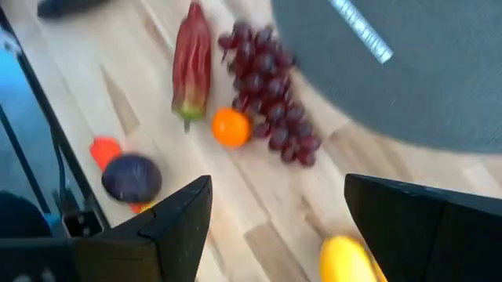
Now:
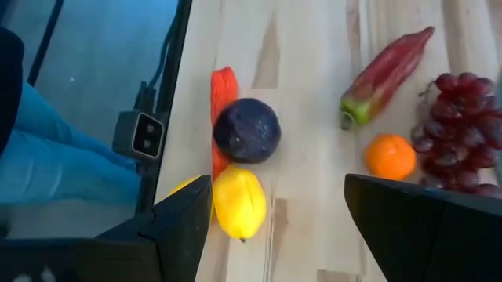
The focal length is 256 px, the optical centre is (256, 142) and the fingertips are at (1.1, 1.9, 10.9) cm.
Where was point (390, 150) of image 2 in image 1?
[220, 126]
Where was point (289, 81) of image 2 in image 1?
[144, 113]
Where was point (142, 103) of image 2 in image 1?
[63, 208]
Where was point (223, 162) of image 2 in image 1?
[136, 207]
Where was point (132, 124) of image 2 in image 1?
[62, 229]
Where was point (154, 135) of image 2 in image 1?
[87, 222]
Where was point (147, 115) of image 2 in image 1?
[70, 215]
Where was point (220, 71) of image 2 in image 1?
[93, 145]
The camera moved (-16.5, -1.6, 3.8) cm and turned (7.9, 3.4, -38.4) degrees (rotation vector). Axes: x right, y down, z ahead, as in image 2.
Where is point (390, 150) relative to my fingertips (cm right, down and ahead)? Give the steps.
In image 1: (220, 126)
Lens distortion: small
Corrected for the turn = (220, 126) rotated by (-7.9, -3.4, 38.4) degrees = (212, 135)
Parallax in x = 212 − 390 = -178 px
Pixels from centre = 212 − 256 = -44 px
Depth = (focal length × move right − pixels from centre × move ahead) ÷ parallax = (256 × (-16.5) − (-44) × 3.8) ÷ (-178) = (-4224 − (-167.2)) ÷ (-178) = -4056.8 ÷ (-178) = 22.8 cm
Right of the camera = (x − centre x) × depth ÷ focal length = (390 − 256) × 22.8 ÷ 256 = 11.9 cm
Down from the camera = (y − centre y) × depth ÷ focal length = (150 − 142) × 22.8 ÷ 256 = 0.7 cm
From the fingertips = (right, down, depth) − fingertips = (11.9, 0.7, 22.8) − (1.1, 1.9, 10.9) = (10.8, -1.2, 11.9) cm
Between the fingers? no
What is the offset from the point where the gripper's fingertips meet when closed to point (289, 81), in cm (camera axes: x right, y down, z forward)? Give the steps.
In image 1: (144, 113)
Lens distortion: small
Corrected for the turn = (144, 113) rotated by (-7.9, -3.4, 38.4) degrees = (161, 78)
Parallax in x = 161 − 289 = -128 px
Pixels from centre = 161 − 256 = -95 px
Depth = (focal length × move right − pixels from centre × move ahead) ÷ parallax = (256 × (-16.5) − (-95) × 3.8) ÷ (-128) = (-4224 − (-361)) ÷ (-128) = -3863 ÷ (-128) = 30.2 cm
Right of the camera = (x − centre x) × depth ÷ focal length = (289 − 256) × 30.2 ÷ 256 = 3.9 cm
Down from the camera = (y − centre y) × depth ÷ focal length = (81 − 142) × 30.2 ÷ 256 = -7.2 cm
From the fingertips = (right, down, depth) − fingertips = (3.9, -7.2, 30.2) − (1.1, 1.9, 10.9) = (2.8, -9.1, 19.3) cm
Between the fingers? no
